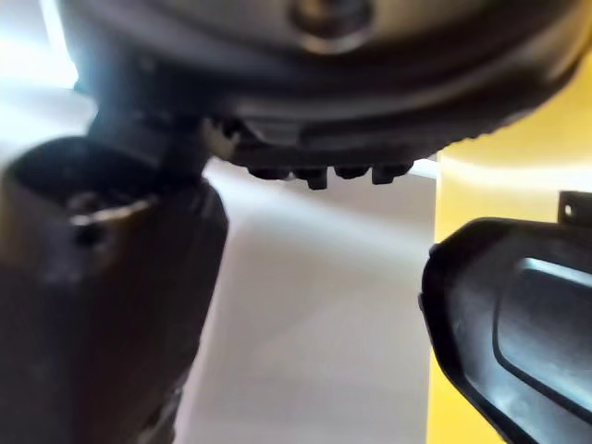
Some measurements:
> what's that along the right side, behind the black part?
it looks like a flat, bright yellow panel or surface.
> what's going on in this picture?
it's a close-up of some blurry black mechanical parts in front of a pale grey surface, with a yellow panel and another black part on the right.
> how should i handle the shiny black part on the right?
gently, so it doesn't get scratched
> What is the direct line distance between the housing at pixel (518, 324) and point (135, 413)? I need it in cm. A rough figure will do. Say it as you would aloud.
Sixteen centimetres.
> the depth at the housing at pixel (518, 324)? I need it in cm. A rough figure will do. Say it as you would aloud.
Fourteen centimetres.
